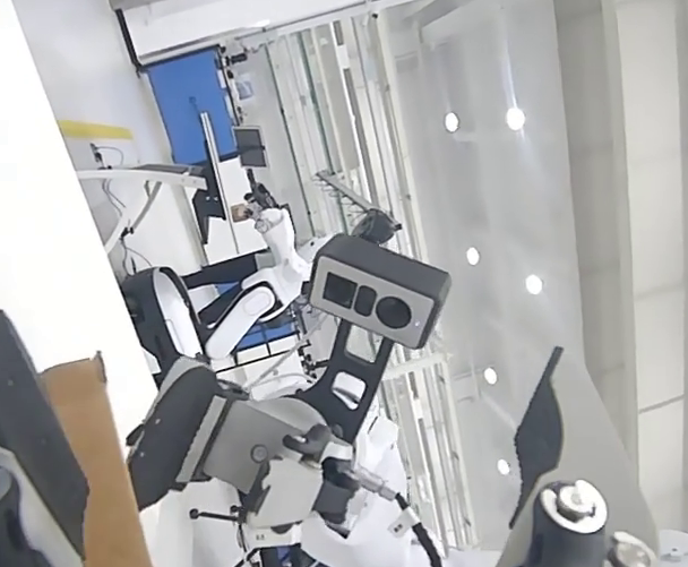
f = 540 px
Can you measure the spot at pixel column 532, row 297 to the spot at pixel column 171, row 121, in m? 4.107
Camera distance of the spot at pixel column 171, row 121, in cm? 540.1
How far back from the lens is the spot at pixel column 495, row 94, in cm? 555.1
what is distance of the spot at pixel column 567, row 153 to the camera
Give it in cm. 501.8
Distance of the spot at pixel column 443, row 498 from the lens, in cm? 645.0
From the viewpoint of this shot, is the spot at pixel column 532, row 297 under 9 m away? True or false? true
